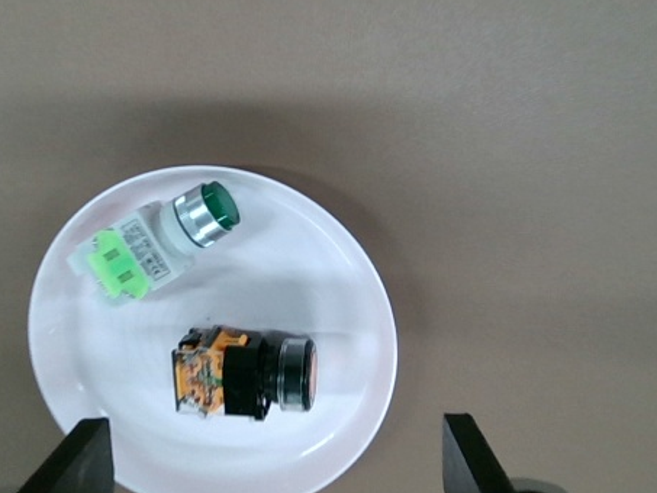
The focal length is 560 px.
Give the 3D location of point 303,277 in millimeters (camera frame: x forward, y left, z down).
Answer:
(284, 13, 15)

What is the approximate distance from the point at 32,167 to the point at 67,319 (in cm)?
8.1

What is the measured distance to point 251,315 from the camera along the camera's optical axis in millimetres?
292

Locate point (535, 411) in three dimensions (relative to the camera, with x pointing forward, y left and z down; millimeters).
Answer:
(300, -109, 86)

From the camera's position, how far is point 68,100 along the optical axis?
27.1 cm

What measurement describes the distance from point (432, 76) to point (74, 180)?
0.185m

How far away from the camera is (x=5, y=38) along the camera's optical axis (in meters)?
0.264

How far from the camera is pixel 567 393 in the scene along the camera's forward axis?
0.974 ft

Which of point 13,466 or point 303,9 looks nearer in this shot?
point 303,9

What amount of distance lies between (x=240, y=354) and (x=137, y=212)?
0.083 meters

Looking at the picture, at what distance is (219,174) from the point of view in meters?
0.263

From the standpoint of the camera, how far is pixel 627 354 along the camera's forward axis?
11.42 inches

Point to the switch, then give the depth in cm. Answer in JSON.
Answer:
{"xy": [245, 374], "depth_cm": 26.8}

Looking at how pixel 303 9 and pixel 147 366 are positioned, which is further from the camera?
pixel 147 366

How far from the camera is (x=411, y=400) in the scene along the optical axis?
0.303 m

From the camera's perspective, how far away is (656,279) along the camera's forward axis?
0.279 metres

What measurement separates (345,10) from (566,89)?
4.27 inches

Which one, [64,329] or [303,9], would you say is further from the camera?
[64,329]
